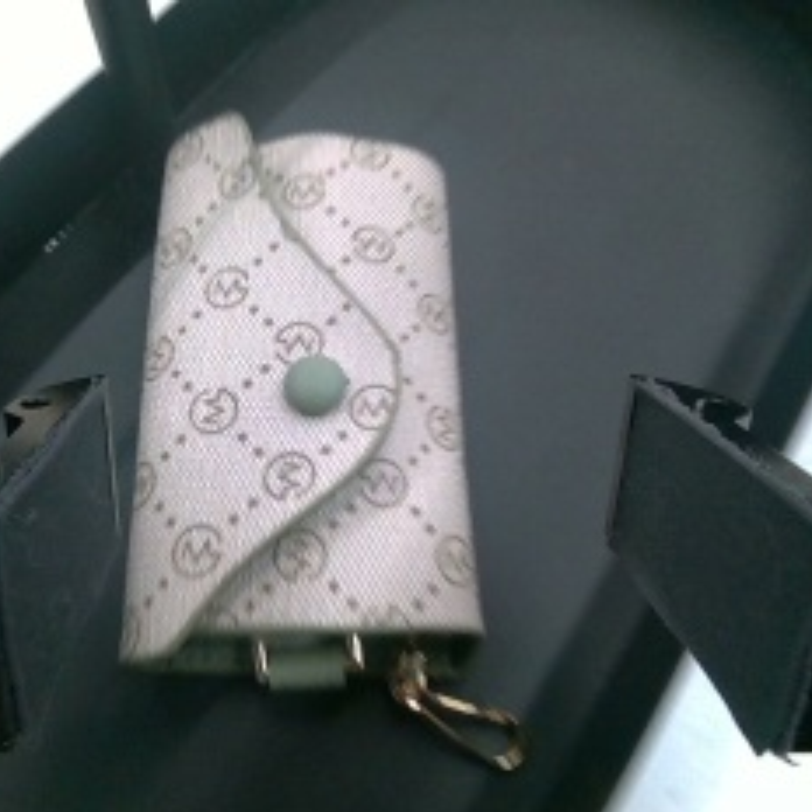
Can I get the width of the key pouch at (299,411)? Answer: around 5.6 cm
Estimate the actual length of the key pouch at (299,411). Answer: around 10.4 cm
